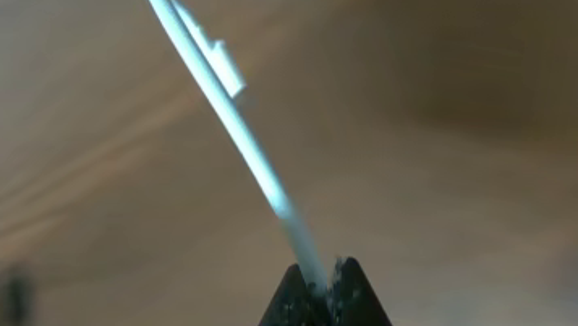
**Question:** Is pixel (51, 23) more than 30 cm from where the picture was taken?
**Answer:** Yes.

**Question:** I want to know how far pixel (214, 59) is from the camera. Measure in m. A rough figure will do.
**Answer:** The camera is 0.35 m from pixel (214, 59).

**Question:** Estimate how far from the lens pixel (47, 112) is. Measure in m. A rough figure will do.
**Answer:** Roughly 0.42 m from the viewpoint.

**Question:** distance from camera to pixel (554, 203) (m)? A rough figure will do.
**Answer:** Looks like 0.25 m.

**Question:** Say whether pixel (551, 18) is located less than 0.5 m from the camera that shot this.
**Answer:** Yes.

